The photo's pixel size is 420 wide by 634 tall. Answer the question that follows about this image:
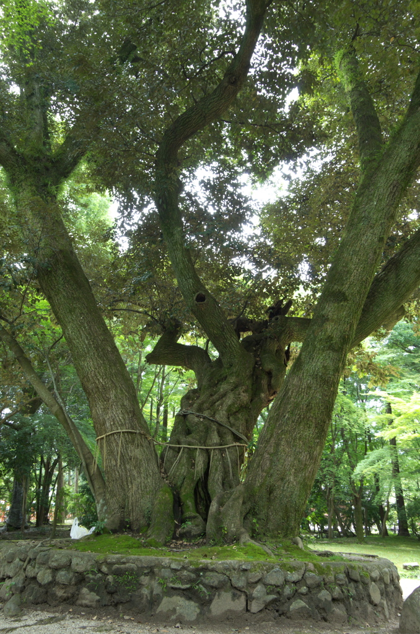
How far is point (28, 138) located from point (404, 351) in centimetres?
1416

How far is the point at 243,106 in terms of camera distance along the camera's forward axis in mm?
7648

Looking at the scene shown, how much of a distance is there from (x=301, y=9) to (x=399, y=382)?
464 inches

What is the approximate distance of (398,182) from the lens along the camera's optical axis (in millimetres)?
5172

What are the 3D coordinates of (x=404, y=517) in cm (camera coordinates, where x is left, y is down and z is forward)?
(-774, 799, 1688)

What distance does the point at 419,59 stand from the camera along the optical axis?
530 centimetres

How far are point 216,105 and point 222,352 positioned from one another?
362 cm

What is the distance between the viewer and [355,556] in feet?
14.8

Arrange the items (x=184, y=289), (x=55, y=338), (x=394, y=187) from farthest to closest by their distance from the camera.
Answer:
1. (x=55, y=338)
2. (x=184, y=289)
3. (x=394, y=187)

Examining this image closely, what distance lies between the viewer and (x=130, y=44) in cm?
682

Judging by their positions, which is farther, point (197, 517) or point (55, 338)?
point (55, 338)

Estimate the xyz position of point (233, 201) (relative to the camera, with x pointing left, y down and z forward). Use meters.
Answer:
(-0.44, -2.18, 7.99)

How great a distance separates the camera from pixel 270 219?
8.43 m

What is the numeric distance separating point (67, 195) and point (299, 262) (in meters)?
5.96

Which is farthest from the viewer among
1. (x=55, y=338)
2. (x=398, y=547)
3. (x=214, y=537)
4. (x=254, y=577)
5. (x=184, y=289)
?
(x=398, y=547)

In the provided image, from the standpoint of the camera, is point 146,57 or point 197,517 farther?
point 146,57

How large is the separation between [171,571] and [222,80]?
240 inches

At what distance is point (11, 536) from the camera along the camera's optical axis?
31.6ft

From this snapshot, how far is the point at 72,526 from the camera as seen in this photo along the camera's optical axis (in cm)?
511

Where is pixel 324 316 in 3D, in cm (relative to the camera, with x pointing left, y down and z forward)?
(-132, 0, 490)

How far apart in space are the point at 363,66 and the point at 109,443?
608 cm

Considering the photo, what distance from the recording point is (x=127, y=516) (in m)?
4.60

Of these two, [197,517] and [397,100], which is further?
[397,100]
